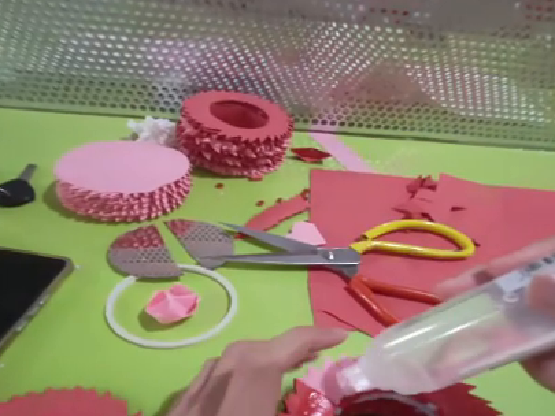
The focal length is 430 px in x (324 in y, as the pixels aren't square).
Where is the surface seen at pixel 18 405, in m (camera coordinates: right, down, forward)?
(-0.144, 0.144, 0.216)

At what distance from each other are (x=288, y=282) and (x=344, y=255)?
58 millimetres

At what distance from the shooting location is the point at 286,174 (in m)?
0.470

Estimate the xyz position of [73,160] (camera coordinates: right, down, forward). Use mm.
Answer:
(-169, -49, 382)

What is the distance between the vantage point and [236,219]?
38.9 cm

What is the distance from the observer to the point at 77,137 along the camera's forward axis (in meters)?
0.501

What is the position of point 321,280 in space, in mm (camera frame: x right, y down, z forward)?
(35, 75, 330)

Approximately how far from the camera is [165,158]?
399 millimetres

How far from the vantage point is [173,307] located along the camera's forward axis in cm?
27.6

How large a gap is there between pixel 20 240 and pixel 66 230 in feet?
0.112

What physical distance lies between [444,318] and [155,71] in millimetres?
574

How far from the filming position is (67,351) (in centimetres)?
25.2

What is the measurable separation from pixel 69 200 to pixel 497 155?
48.9cm

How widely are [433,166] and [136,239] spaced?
347 millimetres

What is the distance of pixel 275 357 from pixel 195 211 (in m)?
0.263

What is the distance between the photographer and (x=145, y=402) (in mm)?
224

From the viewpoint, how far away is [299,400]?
0.180 meters

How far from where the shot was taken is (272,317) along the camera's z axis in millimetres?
293
